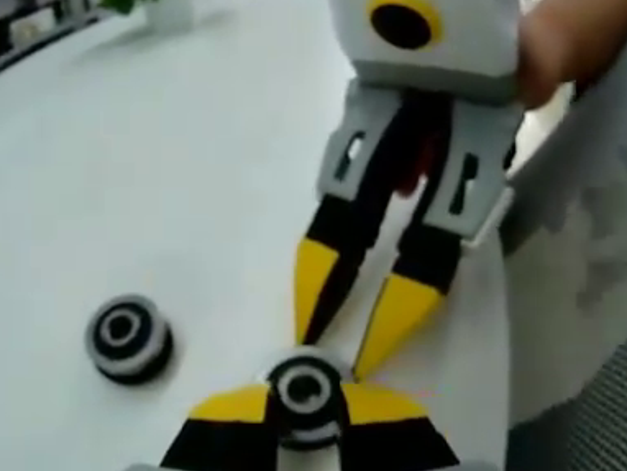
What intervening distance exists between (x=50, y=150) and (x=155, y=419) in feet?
1.033

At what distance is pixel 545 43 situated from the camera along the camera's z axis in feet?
0.446

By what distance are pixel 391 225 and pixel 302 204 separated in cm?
5.9

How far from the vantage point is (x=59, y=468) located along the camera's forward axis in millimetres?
102

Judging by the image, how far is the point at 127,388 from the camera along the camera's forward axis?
0.450 ft

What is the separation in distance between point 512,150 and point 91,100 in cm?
47.3

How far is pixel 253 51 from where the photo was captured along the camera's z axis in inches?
18.39

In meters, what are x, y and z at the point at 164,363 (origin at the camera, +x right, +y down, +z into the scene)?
(-0.068, 0.060, 0.144)

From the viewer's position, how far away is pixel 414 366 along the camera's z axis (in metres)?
0.152

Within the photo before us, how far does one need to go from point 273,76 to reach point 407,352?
35.3 cm

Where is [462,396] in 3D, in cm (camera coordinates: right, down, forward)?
(6.9, 7.5, 14.0)

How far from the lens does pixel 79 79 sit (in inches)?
17.56

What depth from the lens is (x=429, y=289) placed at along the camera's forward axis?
12.4 cm

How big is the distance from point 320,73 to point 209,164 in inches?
8.62

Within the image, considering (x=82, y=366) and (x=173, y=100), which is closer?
(x=82, y=366)

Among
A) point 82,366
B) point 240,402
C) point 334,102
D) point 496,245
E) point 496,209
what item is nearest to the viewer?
point 240,402

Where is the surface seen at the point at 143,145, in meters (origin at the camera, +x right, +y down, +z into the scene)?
(-0.153, -0.081, 0.282)

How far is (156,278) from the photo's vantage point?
0.601ft

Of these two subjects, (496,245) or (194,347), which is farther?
(496,245)

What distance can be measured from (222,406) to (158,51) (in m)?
0.609

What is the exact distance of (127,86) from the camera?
396mm

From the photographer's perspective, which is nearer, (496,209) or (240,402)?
(240,402)

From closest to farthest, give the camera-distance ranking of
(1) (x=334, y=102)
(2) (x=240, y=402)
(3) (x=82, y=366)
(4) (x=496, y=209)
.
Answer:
1. (2) (x=240, y=402)
2. (4) (x=496, y=209)
3. (3) (x=82, y=366)
4. (1) (x=334, y=102)
